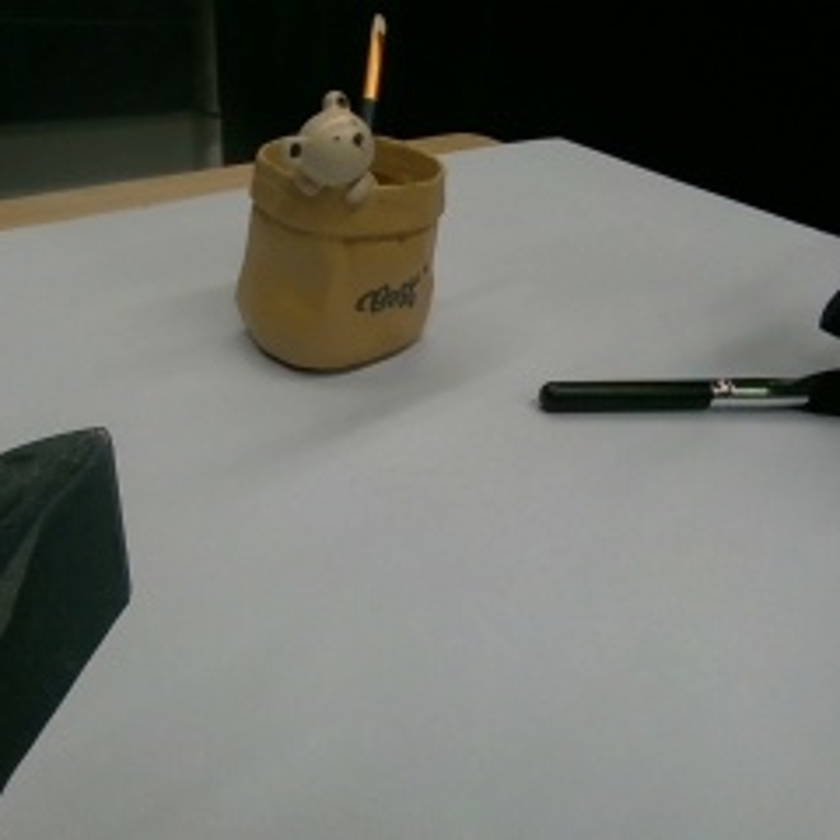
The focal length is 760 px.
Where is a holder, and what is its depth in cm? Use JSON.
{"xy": [337, 264], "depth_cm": 28.7}
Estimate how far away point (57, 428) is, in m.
0.267
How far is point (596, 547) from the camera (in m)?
0.247
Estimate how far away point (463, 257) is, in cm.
43.3
